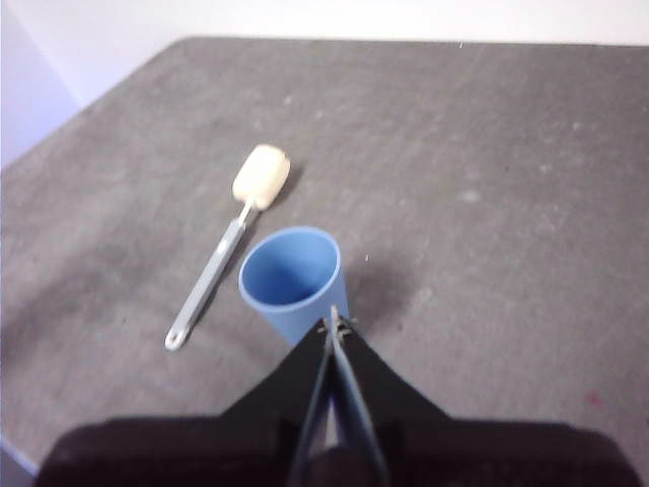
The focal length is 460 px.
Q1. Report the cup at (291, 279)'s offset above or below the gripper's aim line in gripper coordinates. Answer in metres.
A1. 0.108 m down

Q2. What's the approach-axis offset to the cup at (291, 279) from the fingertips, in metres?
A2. 0.256 m

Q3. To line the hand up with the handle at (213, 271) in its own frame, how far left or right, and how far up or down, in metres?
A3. 0.132 m left and 0.143 m down

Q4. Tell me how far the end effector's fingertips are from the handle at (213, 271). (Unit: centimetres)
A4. 40.0 cm

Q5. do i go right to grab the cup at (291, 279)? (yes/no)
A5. no

